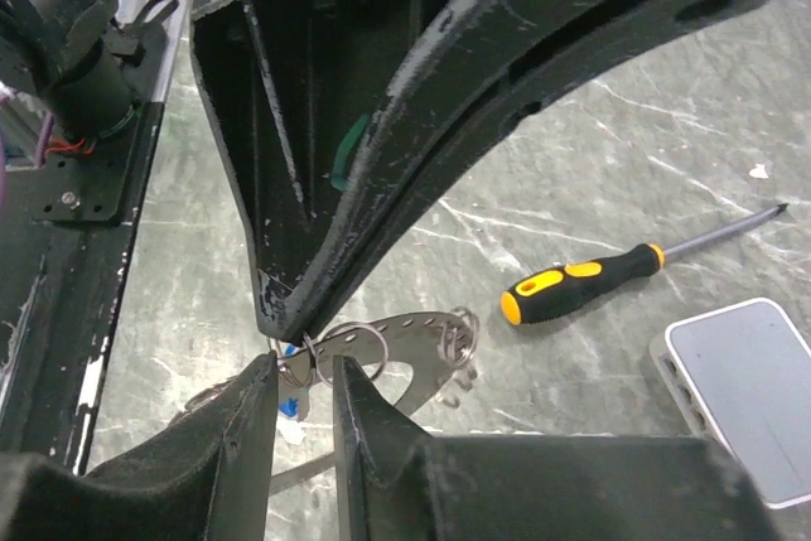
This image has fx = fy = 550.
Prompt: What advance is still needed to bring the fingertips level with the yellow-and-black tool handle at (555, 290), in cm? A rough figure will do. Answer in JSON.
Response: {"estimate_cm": 13}

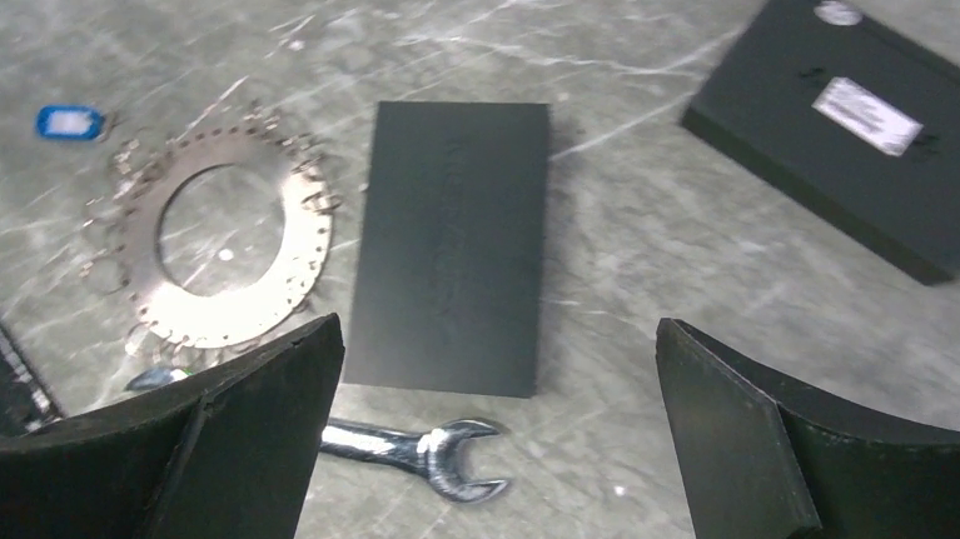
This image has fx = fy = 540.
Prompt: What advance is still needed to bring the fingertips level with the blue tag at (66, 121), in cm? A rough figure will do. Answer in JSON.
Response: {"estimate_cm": 22}

